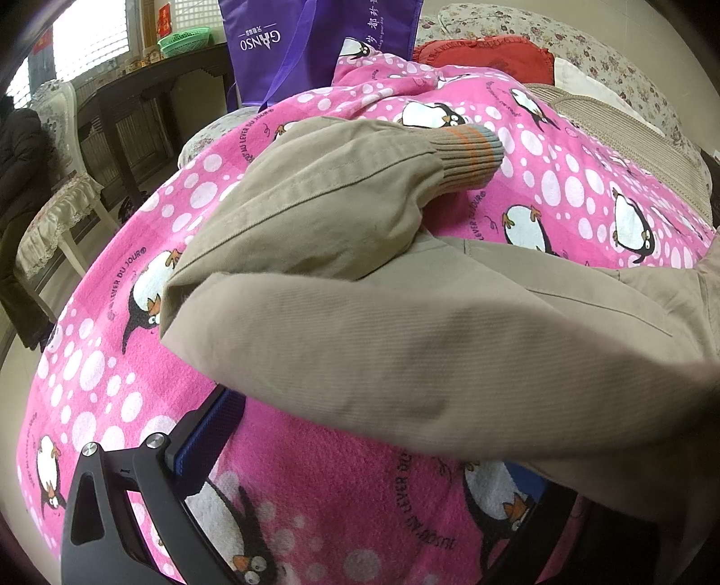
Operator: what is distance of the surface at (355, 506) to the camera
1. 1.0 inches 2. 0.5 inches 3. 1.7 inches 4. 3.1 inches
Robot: 4
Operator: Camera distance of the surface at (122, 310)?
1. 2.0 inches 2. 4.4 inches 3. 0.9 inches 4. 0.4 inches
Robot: 2
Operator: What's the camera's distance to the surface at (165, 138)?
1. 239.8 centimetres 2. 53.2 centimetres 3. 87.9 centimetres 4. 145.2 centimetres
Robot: 4
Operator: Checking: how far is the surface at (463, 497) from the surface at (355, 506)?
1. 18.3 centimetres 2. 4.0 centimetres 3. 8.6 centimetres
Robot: 2
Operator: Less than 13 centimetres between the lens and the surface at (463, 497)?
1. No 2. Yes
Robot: 2
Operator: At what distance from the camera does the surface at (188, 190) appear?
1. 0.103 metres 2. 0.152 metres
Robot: 2
